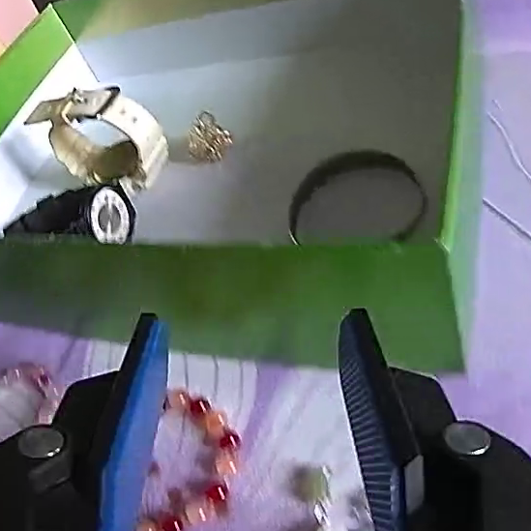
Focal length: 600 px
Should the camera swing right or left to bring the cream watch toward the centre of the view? left
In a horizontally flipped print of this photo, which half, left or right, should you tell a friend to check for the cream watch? right
